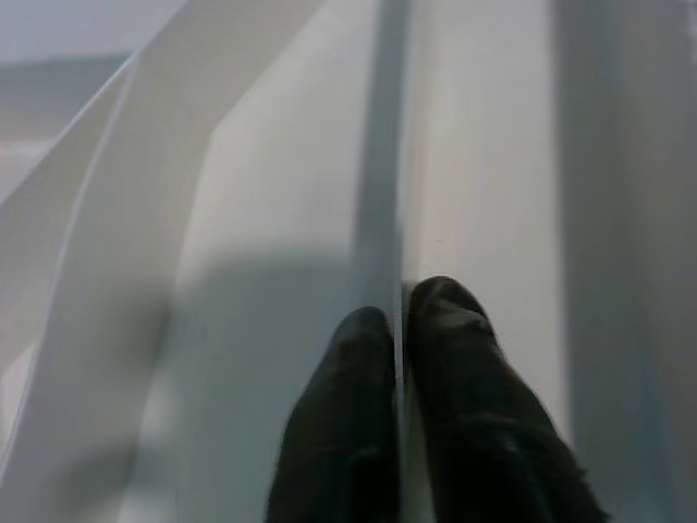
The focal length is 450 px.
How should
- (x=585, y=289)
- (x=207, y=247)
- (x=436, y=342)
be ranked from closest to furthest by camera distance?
(x=436, y=342)
(x=585, y=289)
(x=207, y=247)

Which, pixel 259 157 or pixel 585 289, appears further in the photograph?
pixel 259 157

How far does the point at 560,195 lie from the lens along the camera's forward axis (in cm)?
11.1

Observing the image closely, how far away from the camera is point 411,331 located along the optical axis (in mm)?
84

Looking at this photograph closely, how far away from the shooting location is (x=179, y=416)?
0.113 m

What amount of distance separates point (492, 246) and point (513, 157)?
2.6 cm

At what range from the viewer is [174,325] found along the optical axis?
0.417ft

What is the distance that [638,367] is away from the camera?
3.49 inches

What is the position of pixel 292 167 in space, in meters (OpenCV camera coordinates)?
(-0.019, -0.029, 0.138)

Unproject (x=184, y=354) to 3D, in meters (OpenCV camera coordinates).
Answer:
(-0.048, 0.027, 0.123)

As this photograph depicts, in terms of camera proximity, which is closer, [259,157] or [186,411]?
[186,411]

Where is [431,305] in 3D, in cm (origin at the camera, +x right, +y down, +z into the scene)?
(1.5, 0.9, 8.2)

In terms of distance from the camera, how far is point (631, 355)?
90 mm

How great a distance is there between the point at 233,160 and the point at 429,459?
0.114 metres

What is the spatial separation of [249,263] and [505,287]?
0.071 meters

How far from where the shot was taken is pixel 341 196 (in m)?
0.128

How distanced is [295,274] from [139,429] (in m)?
0.058

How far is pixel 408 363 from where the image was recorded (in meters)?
0.084

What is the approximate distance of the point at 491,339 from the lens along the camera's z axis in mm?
74

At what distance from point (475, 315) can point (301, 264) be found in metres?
0.058

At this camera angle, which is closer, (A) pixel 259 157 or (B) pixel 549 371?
(B) pixel 549 371

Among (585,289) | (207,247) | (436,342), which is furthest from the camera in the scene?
(207,247)

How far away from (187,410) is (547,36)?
142mm
